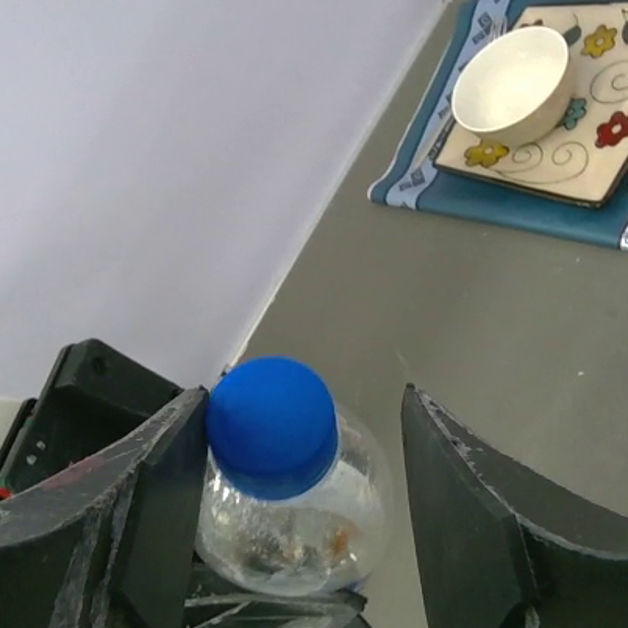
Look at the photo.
Question: Current distance from fingertips to the blue cap? Report lengths in millimeters.
Answer: The straight-line distance between the gripper tips and the blue cap is 15 millimeters.

Question: How far is the bottle from where the fingertips are? Report lengths in millimeters.
Answer: The straight-line distance between the gripper tips and the bottle is 19 millimeters.

